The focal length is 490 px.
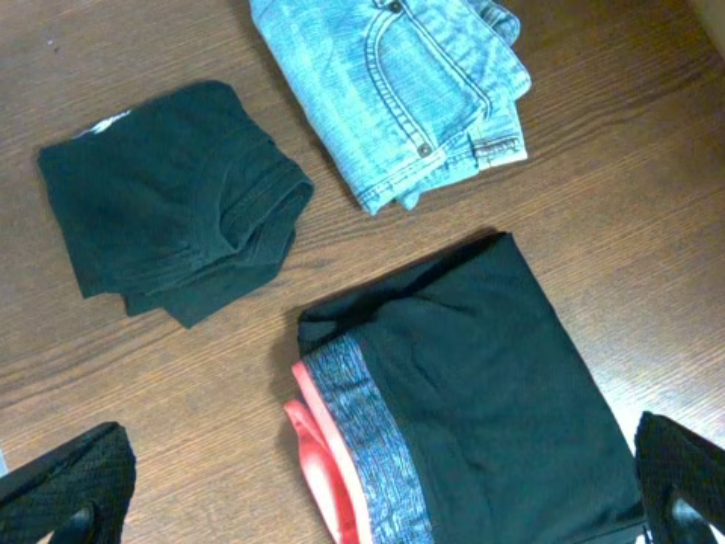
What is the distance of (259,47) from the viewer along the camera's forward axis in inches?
15.57

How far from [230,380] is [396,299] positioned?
131mm

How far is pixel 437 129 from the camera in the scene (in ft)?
1.125

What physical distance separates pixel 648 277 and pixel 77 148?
432 mm

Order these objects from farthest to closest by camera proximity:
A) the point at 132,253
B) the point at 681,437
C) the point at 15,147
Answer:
1. the point at 15,147
2. the point at 132,253
3. the point at 681,437

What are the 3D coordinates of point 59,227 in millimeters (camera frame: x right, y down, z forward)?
(-226, -33, 364)

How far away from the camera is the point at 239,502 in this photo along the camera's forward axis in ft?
1.100

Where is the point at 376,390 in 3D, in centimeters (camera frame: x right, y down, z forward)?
(0.9, 7.6, 31.4)

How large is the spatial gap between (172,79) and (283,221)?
0.155 m

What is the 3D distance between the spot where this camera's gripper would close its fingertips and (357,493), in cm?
21.5

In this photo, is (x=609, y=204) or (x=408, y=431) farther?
(x=609, y=204)

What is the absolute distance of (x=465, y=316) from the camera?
344mm

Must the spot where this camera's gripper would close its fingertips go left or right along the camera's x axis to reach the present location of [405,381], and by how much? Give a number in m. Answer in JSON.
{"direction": "right", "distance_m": 0.028}

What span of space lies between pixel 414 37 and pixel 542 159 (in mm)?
137

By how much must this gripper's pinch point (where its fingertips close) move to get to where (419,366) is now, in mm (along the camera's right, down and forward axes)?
(38, 29, 233)

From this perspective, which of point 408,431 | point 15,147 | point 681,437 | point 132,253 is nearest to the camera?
point 681,437

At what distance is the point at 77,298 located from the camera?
355 millimetres

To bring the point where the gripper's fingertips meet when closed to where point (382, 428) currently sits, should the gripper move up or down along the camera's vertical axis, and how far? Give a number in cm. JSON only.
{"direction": "down", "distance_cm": 6.2}

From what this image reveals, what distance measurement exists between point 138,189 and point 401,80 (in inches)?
7.85

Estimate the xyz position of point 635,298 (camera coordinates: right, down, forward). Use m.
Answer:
(0.207, 0.020, 0.369)

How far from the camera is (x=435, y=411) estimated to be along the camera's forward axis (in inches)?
12.63

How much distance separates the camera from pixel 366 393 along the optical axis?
0.312 meters

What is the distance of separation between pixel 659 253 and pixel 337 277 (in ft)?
0.817

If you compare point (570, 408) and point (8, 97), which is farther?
point (8, 97)

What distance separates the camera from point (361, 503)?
28.8 cm

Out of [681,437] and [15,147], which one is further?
[15,147]

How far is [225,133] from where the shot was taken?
0.352 meters
